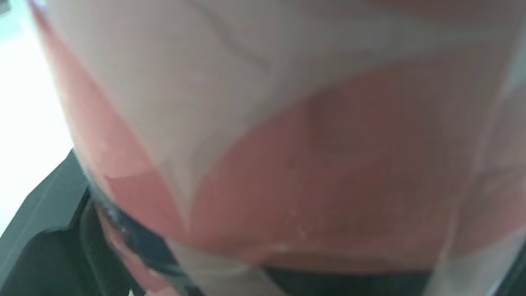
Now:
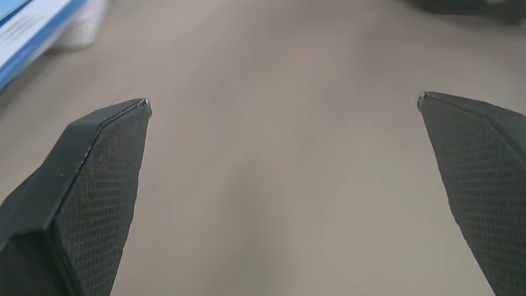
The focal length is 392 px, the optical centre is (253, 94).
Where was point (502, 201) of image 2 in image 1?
on the gripper
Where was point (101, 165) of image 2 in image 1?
on the gripper
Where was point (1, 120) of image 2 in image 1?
out of view
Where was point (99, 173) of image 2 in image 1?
on the gripper
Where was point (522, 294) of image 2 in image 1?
on the gripper
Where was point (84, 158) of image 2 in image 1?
on the gripper
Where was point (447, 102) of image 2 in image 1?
on the gripper
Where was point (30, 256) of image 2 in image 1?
on the gripper
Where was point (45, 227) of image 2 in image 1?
on the gripper
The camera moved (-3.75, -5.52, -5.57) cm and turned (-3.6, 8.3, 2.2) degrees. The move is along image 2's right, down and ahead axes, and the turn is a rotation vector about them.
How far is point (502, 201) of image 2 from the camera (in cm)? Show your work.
In image 1: it moves with the camera, so can't triangulate
Depth: about 6.8 cm
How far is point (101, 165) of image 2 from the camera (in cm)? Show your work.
In image 1: it moves with the camera, so can't triangulate
Depth: about 7.0 cm
